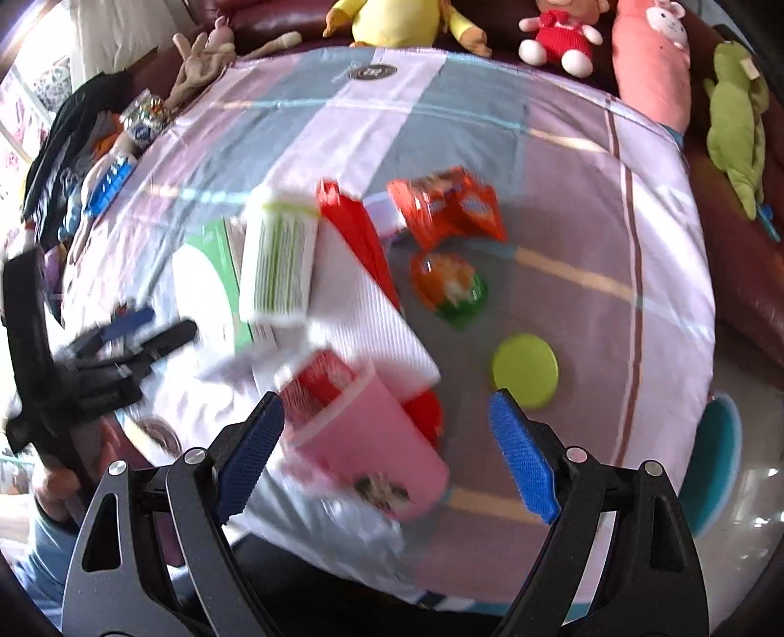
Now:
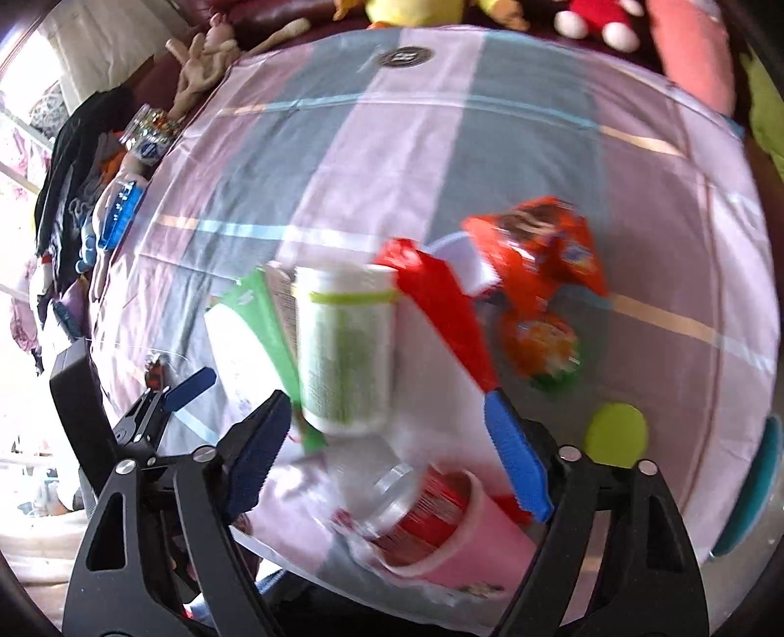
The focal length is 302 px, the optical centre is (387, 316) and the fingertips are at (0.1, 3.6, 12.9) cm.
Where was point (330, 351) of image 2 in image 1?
[265, 247]
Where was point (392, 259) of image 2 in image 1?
[319, 195]
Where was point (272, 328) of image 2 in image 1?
[225, 258]
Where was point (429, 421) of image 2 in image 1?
[338, 318]
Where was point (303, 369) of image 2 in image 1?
[243, 281]
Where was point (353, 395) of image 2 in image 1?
[277, 287]
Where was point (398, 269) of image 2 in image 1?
[322, 202]
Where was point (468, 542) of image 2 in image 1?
[354, 404]
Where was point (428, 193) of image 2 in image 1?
[366, 171]
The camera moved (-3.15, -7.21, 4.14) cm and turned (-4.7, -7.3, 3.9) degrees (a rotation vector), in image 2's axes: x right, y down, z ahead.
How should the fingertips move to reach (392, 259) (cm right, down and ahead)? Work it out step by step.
Match in image 1: (319, 195)
Lens distortion: too large to triangulate
Estimated depth ≈ 15.9 cm
Right of the camera = (x − centre x) × depth / focal length = (392 − 387) × 15.9 / 302 = 0.3 cm
Down from the camera = (y − centre y) × depth / focal length = (259 − 316) × 15.9 / 302 = -3.0 cm
From the fingertips = (right, down, depth) − fingertips = (0.3, -3.0, 15.9) − (0.1, 3.6, 12.9) = (0.2, -6.6, 3.0) cm
Between the fingers? no
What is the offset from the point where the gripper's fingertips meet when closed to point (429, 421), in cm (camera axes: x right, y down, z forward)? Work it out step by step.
Match in image 1: (338, 318)
Lens distortion: small
Corrected for the turn = (338, 318) rotated by (4.7, 7.3, -3.9) degrees = (376, 295)
Parallax in y = 295 − 421 = -126 px
Pixels from centre = 295 − 316 = -21 px
Depth = (focal length × move down − pixels from centre × move ahead) / parallax = (302 × (-7.21) − (-21) × 4.14) / (-126) = (-2177.42 − (-86.94)) / (-126) = -2090.48 / (-126) = 16.6 cm
Right of the camera ≈ 2.4 cm
Down from the camera ≈ 6.1 cm
From the fingertips = (right, down, depth) − fingertips = (2.4, 6.1, 16.6) − (0.1, 3.6, 12.9) = (2.3, 2.5, 3.7) cm
Between the fingers? no
